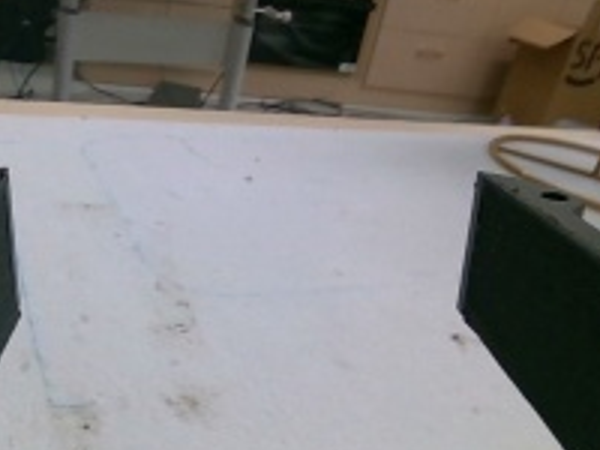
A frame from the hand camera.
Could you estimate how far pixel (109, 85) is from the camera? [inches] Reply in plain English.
Pixel (109, 85) appears at a camera distance of 100.7 inches.
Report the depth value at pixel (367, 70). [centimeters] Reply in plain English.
The estimated depth of pixel (367, 70) from the camera is 305.0 centimeters.
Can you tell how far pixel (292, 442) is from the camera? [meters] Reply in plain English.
Seen from the camera, pixel (292, 442) lies at a depth of 0.204 meters.
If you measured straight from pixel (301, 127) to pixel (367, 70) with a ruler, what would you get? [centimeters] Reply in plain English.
Straight-line distance, pixel (301, 127) to pixel (367, 70): 265.4 centimeters.
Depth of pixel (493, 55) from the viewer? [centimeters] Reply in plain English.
Looking through the camera, pixel (493, 55) is about 325.8 centimeters away.
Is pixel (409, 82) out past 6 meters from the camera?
No
